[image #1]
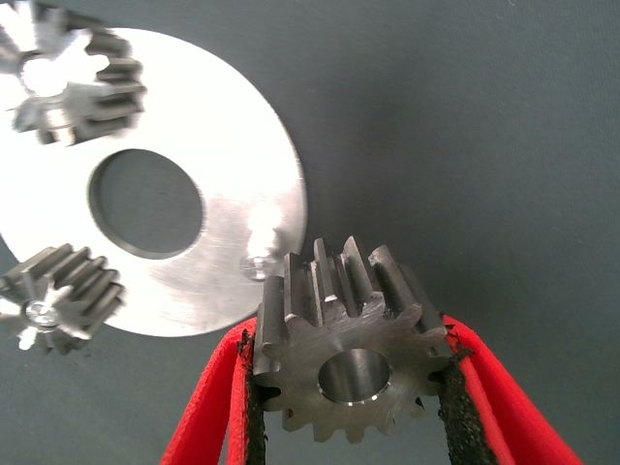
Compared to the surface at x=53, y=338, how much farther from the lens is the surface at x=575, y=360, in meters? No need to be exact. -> 0.05 metres
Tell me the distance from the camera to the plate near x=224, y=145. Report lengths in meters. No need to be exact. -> 0.15 metres
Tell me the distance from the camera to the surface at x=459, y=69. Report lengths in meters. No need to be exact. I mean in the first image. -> 0.15 metres
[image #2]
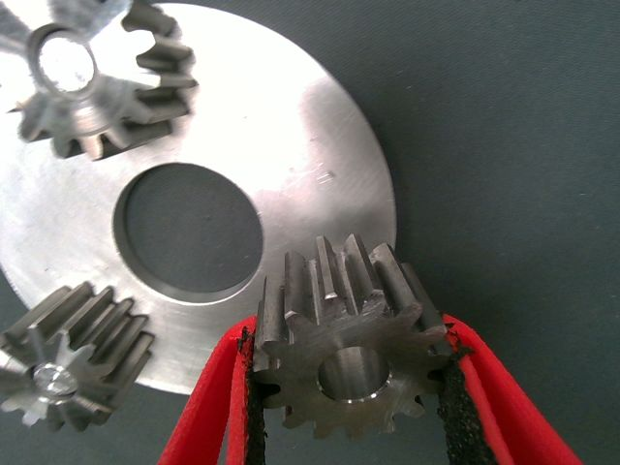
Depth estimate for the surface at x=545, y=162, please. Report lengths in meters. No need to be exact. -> 0.13 metres
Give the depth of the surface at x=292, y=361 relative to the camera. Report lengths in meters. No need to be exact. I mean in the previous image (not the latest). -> 0.08 metres
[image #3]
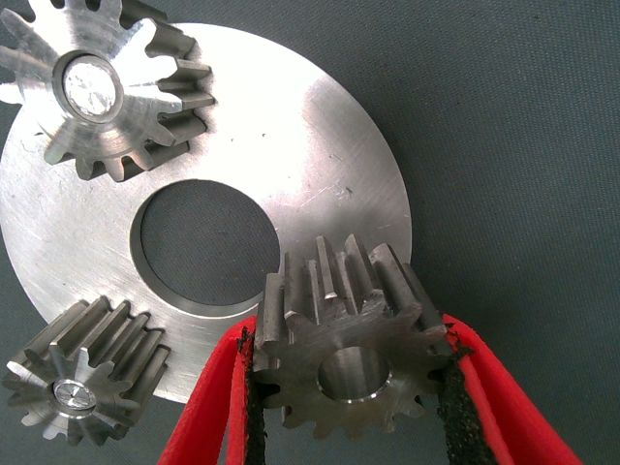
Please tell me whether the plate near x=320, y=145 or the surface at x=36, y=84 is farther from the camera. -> the plate near x=320, y=145
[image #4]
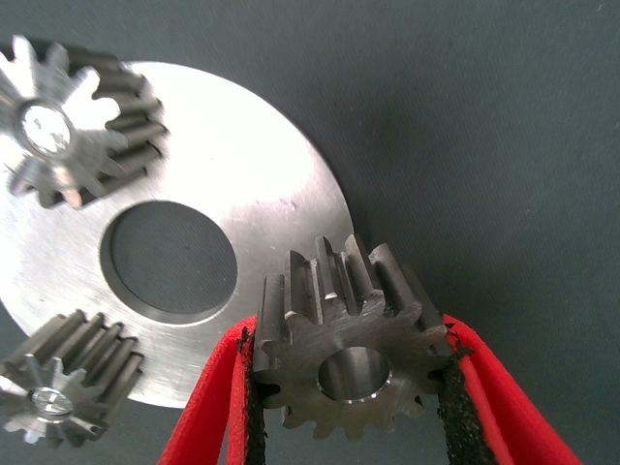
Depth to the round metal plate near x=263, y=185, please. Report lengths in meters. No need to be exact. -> 0.13 metres
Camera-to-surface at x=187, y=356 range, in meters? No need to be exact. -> 0.16 metres
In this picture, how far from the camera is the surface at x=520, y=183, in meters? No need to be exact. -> 0.14 metres
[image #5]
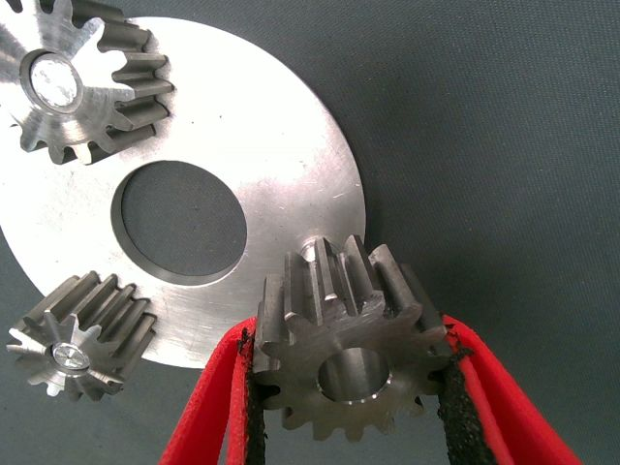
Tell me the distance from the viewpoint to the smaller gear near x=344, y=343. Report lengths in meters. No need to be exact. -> 0.07 metres
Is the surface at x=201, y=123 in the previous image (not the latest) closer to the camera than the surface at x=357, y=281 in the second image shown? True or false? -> false
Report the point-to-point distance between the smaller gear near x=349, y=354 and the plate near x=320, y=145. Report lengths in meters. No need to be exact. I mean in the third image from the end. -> 0.06 metres
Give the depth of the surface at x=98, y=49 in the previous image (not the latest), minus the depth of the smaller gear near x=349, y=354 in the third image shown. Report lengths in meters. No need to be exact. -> 0.04 metres
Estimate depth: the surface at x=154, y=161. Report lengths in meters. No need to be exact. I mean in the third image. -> 0.09 metres
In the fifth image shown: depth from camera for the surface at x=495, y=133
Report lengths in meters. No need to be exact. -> 0.13 metres
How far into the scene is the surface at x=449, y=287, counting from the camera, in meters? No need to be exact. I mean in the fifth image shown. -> 0.16 metres
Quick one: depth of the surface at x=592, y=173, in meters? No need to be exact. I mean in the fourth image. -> 0.14 metres
